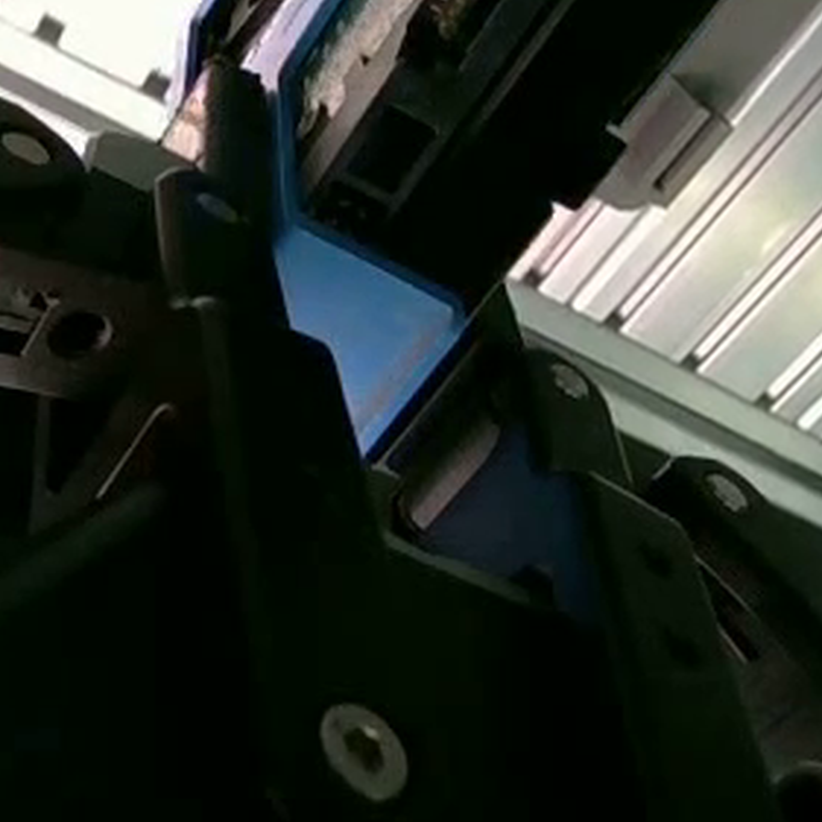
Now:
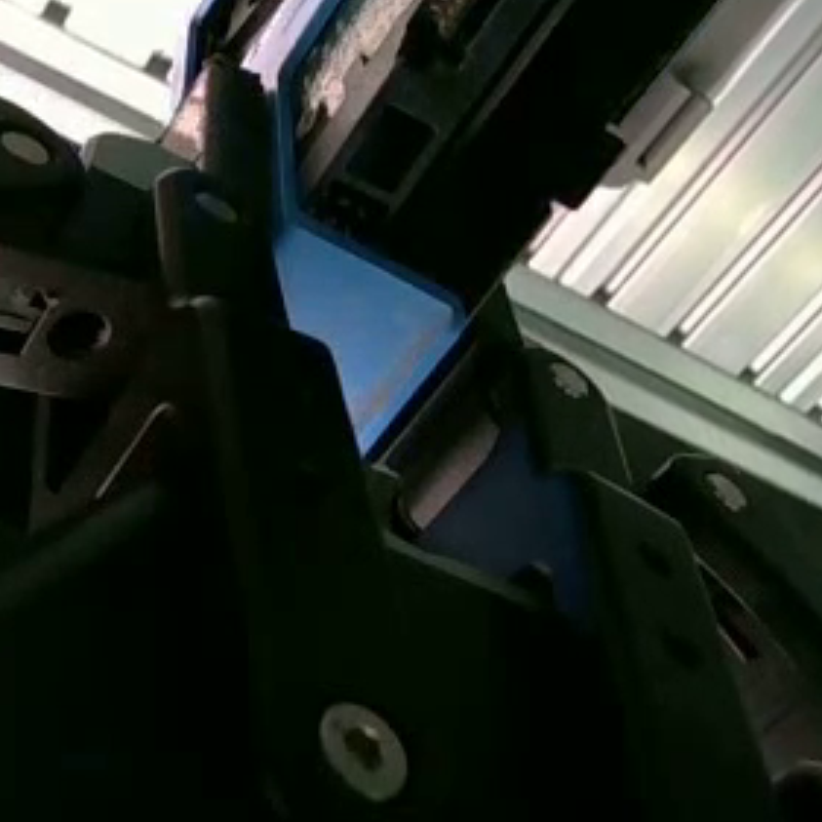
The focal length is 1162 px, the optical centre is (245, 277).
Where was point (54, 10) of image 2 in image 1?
[47, 27]
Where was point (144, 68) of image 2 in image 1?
[141, 87]
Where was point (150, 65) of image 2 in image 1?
[147, 84]
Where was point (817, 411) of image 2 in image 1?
out of view
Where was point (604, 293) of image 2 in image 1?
[617, 318]
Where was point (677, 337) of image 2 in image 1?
[691, 363]
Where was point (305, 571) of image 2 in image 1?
on the gripper
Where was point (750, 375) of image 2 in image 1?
[767, 401]
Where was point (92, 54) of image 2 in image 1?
[86, 72]
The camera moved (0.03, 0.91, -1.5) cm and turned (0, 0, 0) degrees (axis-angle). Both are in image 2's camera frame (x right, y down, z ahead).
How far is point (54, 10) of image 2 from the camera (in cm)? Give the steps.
In image 1: (47, 27)
Lens distortion: small
Without the rotation = (47, 27) rotated by (0, 0, 0) degrees = (47, 27)
Parallax in y = 27 - 10 = 17 px
Pixels from centre = 27 - 277 = -250 px
Depth = (focal length × move down - pixels from centre × move ahead) / parallax = (1162 × 0.91 - (-250) × (-1.5)) / 17 = (1057.42 - 375) / 17 = 682.42 / 17 = 40.1 cm
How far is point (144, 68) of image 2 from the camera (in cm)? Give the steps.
In image 1: (141, 87)
Lens distortion: small
Without the rotation = (141, 87) rotated by (0, 0, 0) degrees = (141, 87)
Parallax in y = 87 - 68 = 19 px
Pixels from centre = 87 - 277 = -190 px
Depth = (focal length × move down - pixels from centre × move ahead) / parallax = (1162 × 0.91 - (-190) × (-1.5)) / 19 = (1057.42 - 285) / 19 = 772.42 / 19 = 40.7 cm
